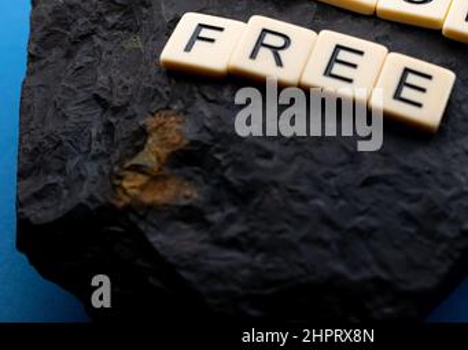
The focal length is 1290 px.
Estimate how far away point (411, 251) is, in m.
0.303
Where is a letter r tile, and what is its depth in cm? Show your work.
Pixel: (272, 51)
Edges: (232, 58), (313, 44)
Size in the image = sqrt((313 - 232)^2 + (58 - 44)^2) = 82 px
Real size ≈ 2.0 cm
Depth = focal length * real size / size in the image = 1290 * 2.0 / 82 = 31.5 cm
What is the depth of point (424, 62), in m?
0.323
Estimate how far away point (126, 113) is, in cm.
32.6
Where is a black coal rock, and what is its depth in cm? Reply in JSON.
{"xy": [265, 196], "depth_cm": 30.7}
